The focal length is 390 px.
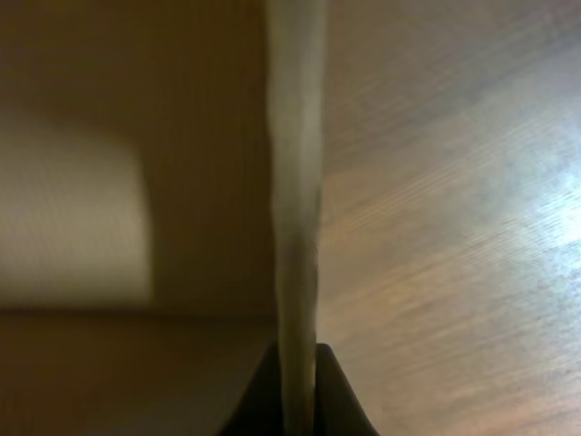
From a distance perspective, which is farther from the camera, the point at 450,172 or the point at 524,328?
the point at 524,328

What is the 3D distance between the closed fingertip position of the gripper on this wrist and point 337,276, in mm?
164

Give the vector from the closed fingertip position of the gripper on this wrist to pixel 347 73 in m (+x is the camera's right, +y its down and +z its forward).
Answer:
(0.027, -0.108, 0.104)

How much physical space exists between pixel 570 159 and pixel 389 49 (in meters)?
0.112

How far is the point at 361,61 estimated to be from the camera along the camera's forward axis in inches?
7.70

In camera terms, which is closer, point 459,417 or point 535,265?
point 535,265

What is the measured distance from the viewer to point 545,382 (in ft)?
0.883

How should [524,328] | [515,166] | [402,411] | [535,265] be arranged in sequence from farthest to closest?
[402,411] → [524,328] → [535,265] → [515,166]

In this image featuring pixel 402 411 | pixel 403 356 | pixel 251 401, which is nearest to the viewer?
pixel 251 401

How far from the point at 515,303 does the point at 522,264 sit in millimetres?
30

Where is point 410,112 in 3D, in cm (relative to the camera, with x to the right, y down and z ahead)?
(6.3, -5.5, 20.3)

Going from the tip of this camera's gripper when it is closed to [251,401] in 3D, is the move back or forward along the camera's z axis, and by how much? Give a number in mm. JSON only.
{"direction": "back", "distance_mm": 30}

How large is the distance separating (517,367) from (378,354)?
0.315ft

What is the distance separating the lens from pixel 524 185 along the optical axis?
0.210 meters

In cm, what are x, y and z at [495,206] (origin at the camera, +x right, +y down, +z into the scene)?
(11.6, -0.6, 21.8)

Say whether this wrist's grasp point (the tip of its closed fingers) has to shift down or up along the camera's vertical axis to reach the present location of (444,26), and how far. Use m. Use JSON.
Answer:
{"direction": "up", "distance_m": 0.125}

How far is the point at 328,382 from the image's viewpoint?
0.232 ft

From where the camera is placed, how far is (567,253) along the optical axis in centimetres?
22.4

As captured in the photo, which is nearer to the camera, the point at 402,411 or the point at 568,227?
the point at 568,227

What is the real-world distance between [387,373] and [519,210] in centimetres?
15.1

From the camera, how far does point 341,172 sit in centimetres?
22.3

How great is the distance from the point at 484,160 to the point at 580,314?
4.94 inches

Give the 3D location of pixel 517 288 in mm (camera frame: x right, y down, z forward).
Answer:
(142, 44, 240)

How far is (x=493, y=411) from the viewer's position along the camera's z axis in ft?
0.950

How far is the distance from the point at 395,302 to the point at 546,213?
104 millimetres

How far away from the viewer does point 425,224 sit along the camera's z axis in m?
0.230

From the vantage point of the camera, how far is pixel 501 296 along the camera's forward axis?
24.4cm
